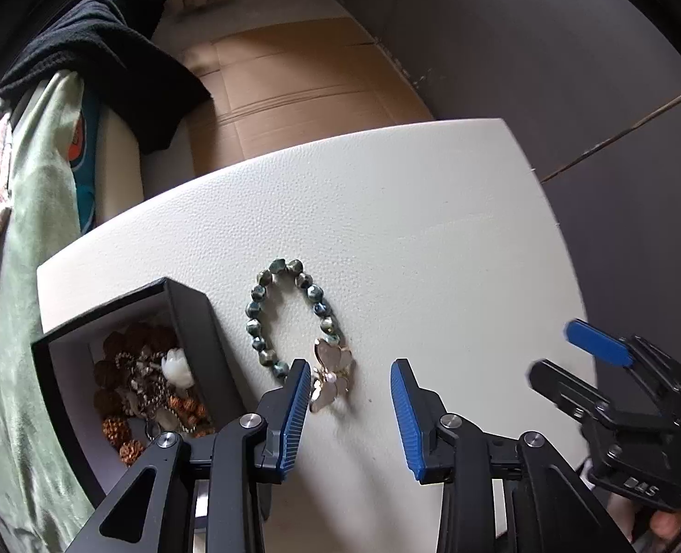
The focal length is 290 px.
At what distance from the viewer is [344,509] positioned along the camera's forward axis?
14.4 centimetres

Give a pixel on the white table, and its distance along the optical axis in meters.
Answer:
(439, 230), 0.186 meters

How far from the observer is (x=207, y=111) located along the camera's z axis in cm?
65.1

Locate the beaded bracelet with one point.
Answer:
[253,314]

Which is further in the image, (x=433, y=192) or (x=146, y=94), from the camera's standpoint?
(x=146, y=94)

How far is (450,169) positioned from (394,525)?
0.271 metres

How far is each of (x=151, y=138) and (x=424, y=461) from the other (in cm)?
79.6

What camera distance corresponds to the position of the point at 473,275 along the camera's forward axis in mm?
184

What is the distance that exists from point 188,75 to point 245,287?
70.7cm

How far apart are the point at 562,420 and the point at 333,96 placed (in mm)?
873

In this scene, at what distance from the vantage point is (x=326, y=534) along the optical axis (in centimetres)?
13.7

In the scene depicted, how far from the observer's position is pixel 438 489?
154 mm

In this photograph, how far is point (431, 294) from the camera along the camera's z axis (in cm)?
17.8

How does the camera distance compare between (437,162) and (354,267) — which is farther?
(437,162)

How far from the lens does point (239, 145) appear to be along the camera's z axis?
0.646m

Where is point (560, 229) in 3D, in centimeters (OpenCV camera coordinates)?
(48.7, -11.4, 49.0)

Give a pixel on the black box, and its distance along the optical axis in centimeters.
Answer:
[193,322], 11.7 centimeters

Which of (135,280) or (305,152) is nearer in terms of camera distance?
(135,280)

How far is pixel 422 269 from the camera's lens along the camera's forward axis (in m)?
0.180

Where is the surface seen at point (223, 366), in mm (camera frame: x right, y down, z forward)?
(-64, 48, 141)
